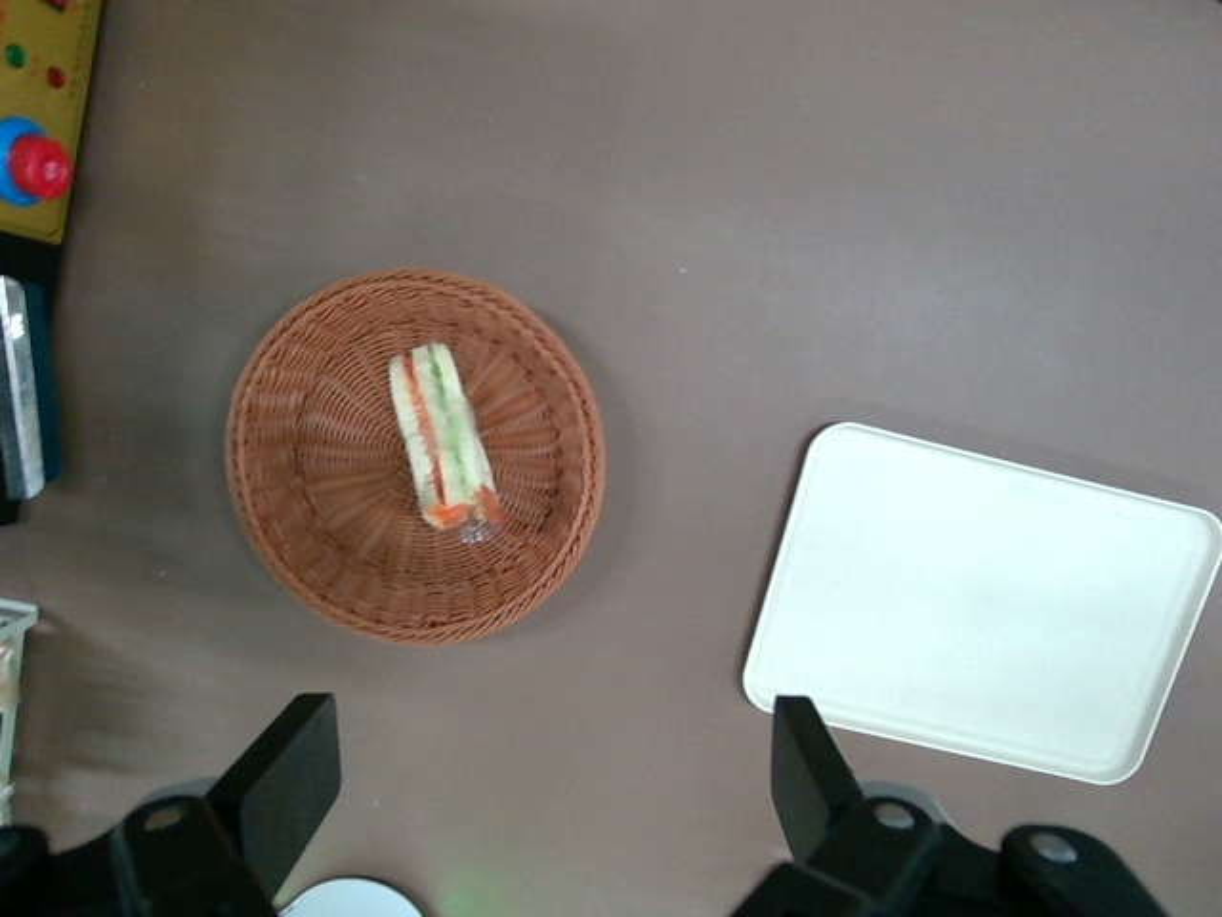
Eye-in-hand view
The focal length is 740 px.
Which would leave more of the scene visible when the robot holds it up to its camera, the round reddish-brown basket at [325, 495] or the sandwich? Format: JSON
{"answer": "the sandwich"}
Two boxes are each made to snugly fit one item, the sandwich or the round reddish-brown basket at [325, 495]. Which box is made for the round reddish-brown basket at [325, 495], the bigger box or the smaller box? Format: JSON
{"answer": "the bigger box"}
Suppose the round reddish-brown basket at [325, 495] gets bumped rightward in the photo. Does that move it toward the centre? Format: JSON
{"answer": "yes"}
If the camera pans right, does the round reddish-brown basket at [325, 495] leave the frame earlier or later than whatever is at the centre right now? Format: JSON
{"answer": "earlier"}
